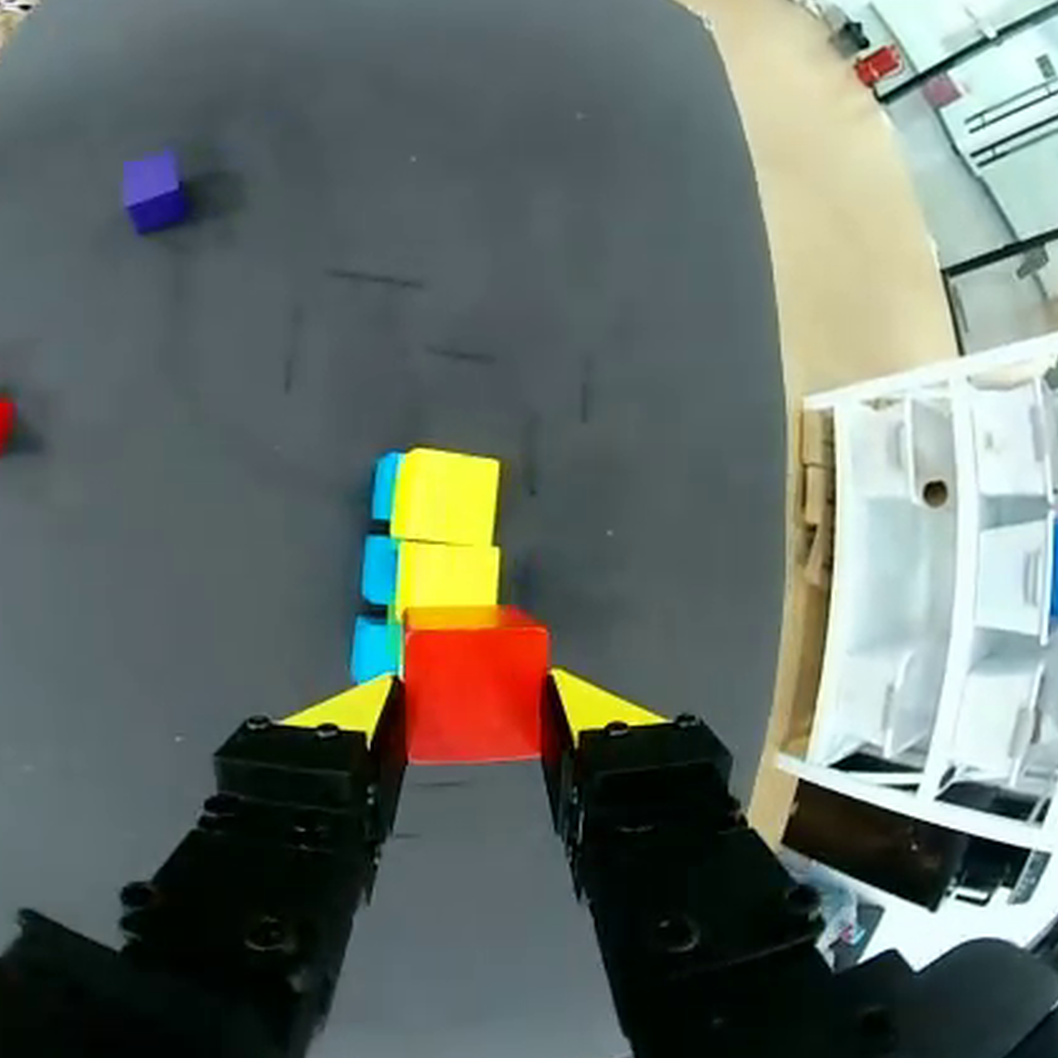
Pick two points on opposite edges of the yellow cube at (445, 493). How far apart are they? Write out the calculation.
Physical span: about 3.1 cm
Edge pixels: (441, 543), (450, 450)
Span in pixels = sqrt((450 - 441)^2 + (543 - 450)^2) = 93 px
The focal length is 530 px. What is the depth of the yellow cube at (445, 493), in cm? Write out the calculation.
Distance = focal length * physical span / span in pixels = 530 * 3.1 / 93 = 17.7 cm
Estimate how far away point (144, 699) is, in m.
0.21
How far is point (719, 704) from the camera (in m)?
0.32
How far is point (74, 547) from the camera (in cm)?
20.0
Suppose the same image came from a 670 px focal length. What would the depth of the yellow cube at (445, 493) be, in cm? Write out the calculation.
Distance = focal length * physical span / span in pixels = 670 * 3.1 / 93 = 22.3 cm
